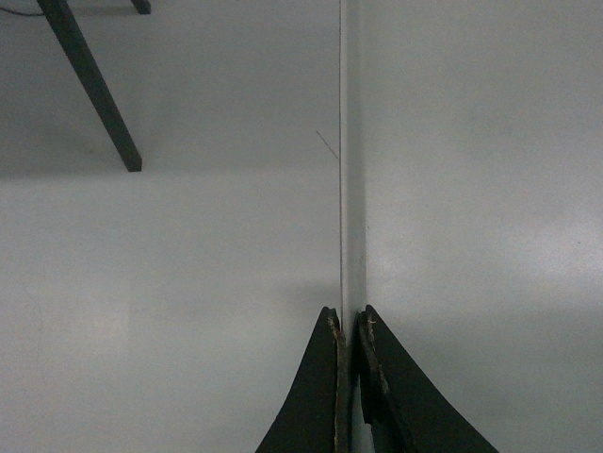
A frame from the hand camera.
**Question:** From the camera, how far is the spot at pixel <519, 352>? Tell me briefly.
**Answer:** The range from the camera to the spot at pixel <519, 352> is 10.1 centimeters.

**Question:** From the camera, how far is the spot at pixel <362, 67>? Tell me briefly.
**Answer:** The range from the camera to the spot at pixel <362, 67> is 13.1 centimeters.

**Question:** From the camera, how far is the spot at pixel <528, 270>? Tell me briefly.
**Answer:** The range from the camera to the spot at pixel <528, 270> is 10.8 centimeters.

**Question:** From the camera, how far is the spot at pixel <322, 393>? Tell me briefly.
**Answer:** The range from the camera to the spot at pixel <322, 393> is 6.9 centimeters.

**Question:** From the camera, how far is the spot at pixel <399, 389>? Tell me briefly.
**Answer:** The range from the camera to the spot at pixel <399, 389> is 7.0 centimeters.

